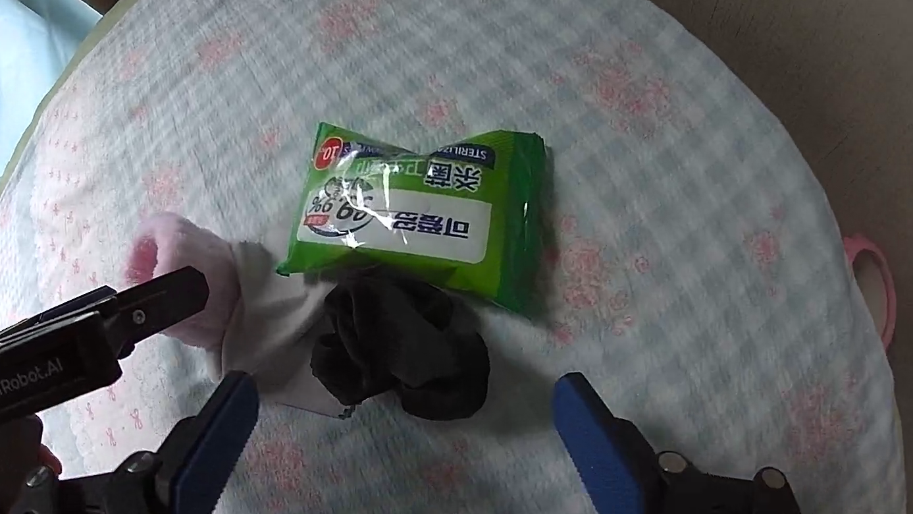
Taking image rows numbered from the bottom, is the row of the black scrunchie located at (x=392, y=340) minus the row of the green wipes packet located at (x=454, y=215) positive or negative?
negative
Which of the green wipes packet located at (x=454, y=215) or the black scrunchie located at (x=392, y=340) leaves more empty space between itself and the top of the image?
the black scrunchie
